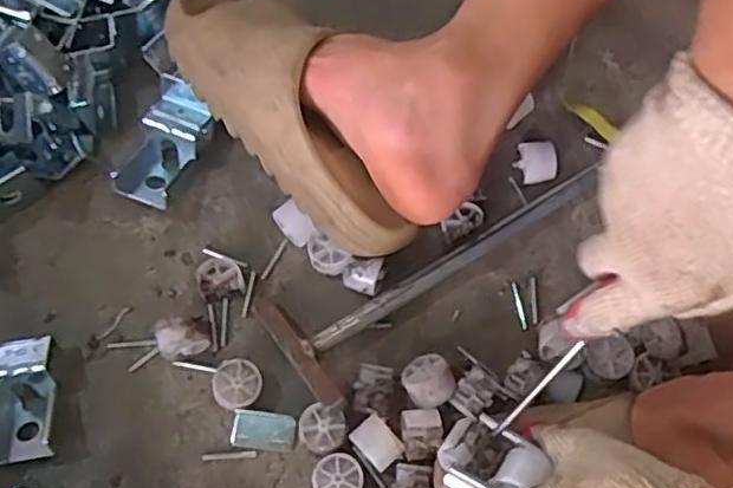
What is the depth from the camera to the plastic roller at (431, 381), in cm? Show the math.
Edges: (415, 357), (442, 404)
Physical size parallel to the image plane ~ 3.9 cm
Apparent size = sqrt((442 - 415)**2 + (404 - 357)**2) = 54 px
Focal length ~ 730 px
Depth = focal length * physical size / apparent size = 730 * 3.9 / 54 = 52.7 cm
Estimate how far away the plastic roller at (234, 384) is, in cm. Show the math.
Edges: (233, 358), (233, 411)
Physical size parallel to the image plane ~ 3.9 cm
Apparent size = 411 - 358 = 53 px
Depth = focal length * physical size / apparent size = 730 * 3.9 / 53 = 53.7 cm
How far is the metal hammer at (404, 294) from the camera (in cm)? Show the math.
Edges: (254, 310), (595, 174)
Physical size parallel to the image plane ~ 28.3 cm
Apparent size = sqrt((595 - 254)**2 + (310 - 174)**2) = 367 px
Depth = focal length * physical size / apparent size = 730 * 28.3 / 367 = 56.3 cm
